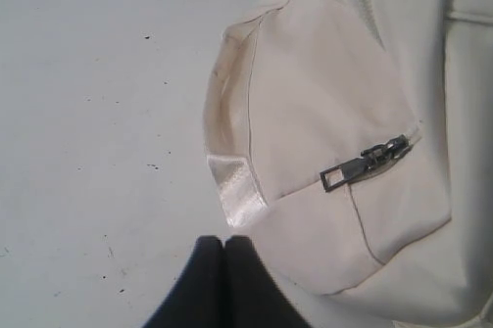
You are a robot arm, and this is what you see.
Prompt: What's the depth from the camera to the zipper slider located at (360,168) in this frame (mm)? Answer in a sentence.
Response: The distance from the camera to the zipper slider located at (360,168) is 199 mm.

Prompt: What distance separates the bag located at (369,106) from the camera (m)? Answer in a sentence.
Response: Measured from the camera, the bag located at (369,106) is 0.215 m away.

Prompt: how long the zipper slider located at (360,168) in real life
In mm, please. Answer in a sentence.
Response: From one end to the other, the zipper slider located at (360,168) is roughly 38 mm.

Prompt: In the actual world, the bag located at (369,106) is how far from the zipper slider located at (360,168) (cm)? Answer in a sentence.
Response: The actual distance between the bag located at (369,106) and the zipper slider located at (360,168) is close to 3.3 cm.

